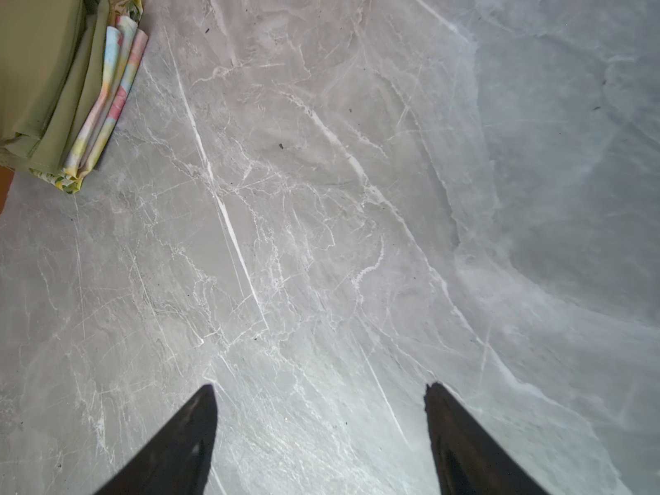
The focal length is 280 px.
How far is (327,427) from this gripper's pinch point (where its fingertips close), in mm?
135

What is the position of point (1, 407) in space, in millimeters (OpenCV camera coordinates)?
(-419, 190, 343)

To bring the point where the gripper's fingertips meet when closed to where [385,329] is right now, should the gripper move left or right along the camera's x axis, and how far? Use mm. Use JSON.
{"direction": "right", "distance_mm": 42}

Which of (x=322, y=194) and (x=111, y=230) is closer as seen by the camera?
(x=322, y=194)

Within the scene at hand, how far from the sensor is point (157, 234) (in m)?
0.295

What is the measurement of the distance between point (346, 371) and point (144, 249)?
248 millimetres

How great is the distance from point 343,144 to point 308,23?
0.428ft

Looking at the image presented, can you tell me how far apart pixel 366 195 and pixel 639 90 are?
0.177 meters

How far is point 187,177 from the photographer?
292 mm

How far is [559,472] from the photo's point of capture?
16.3 centimetres

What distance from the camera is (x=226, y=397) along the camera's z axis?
0.784 ft

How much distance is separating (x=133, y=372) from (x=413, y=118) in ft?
1.135

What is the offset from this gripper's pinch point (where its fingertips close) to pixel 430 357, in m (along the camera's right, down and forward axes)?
(0.071, 0.021, 0.096)

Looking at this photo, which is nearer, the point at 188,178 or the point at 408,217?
the point at 408,217

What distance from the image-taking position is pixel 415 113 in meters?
0.219

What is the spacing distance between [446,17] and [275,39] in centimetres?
16.2

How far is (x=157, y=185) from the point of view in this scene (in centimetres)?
30.6

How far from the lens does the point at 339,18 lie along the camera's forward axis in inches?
10.10

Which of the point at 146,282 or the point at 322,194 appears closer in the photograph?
the point at 322,194

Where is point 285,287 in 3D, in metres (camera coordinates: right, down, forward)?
(-0.039, 0.031, 0.235)

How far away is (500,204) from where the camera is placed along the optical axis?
0.191 m

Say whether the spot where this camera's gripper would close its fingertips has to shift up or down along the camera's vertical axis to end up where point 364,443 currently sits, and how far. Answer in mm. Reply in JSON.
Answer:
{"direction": "down", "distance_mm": 80}

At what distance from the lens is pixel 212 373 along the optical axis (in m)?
0.247

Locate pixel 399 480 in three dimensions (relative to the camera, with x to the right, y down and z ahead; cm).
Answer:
(4.6, 14.4, 18.9)

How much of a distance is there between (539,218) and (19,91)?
1.760 feet

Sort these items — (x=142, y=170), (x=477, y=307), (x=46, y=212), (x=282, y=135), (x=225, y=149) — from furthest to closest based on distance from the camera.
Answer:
(x=46, y=212) → (x=142, y=170) → (x=225, y=149) → (x=282, y=135) → (x=477, y=307)

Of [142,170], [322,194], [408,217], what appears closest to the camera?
[408,217]
